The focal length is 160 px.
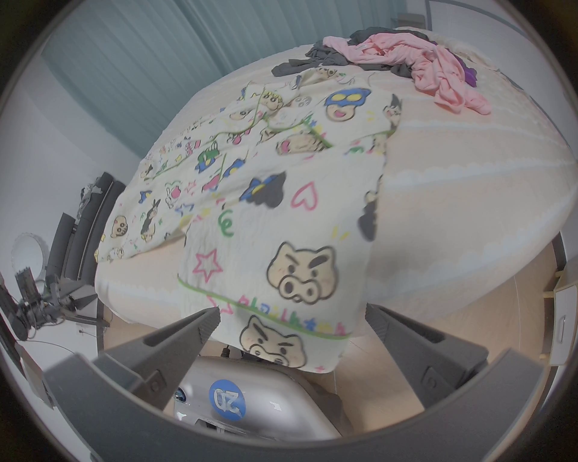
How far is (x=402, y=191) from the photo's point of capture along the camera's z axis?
105mm

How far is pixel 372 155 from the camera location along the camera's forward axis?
0.395 feet

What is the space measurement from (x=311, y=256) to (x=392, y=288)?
5.9 cm

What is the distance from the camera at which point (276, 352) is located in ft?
0.31

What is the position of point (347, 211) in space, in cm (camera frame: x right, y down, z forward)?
(4.2, -1.4, 10.7)

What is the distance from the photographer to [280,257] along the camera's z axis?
114 mm

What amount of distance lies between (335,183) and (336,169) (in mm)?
14

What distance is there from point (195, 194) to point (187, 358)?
7.11 inches

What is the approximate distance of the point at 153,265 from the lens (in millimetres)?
158

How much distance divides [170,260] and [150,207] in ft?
0.52

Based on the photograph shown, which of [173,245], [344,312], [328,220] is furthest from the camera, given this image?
[173,245]

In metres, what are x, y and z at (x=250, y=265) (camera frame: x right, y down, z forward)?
(-0.030, 0.027, 0.119)

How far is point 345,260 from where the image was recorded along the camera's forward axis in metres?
0.10

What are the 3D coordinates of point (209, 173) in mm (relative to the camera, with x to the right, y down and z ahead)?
(-109, -79, 191)

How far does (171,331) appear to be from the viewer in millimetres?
49

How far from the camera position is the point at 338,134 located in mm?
131

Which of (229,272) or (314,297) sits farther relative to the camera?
(229,272)

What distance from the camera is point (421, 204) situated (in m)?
0.10

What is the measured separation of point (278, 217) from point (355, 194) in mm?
61

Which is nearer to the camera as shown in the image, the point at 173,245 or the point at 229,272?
the point at 229,272

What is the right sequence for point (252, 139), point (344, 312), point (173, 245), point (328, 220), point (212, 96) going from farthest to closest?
point (212, 96) → point (252, 139) → point (173, 245) → point (328, 220) → point (344, 312)

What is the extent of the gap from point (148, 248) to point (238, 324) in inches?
7.09

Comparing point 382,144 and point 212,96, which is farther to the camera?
point 212,96
